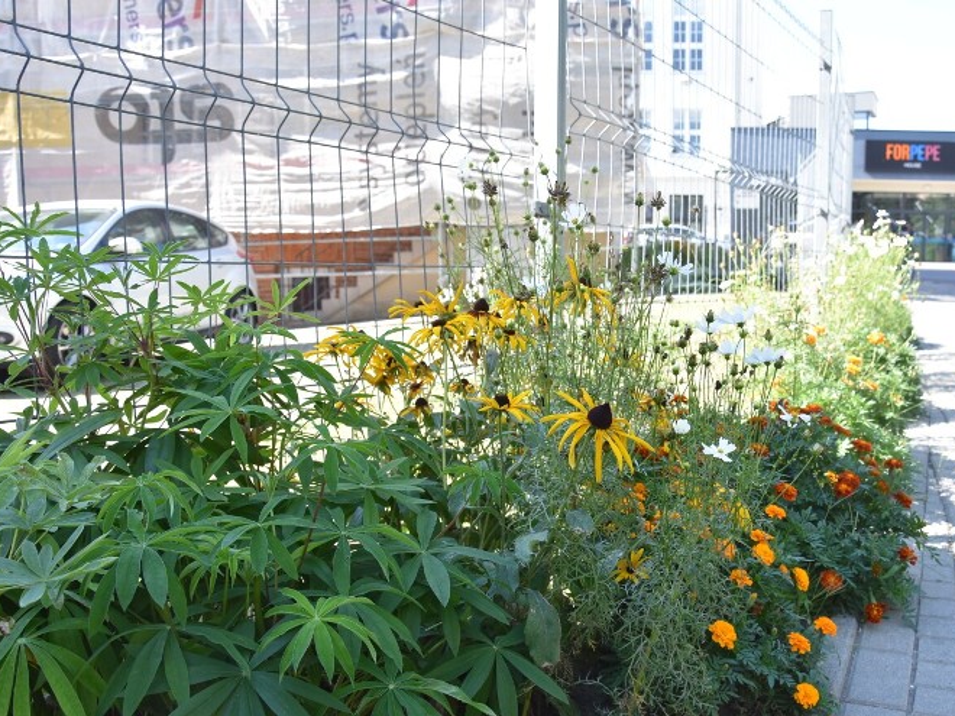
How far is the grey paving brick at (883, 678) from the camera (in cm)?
324.4
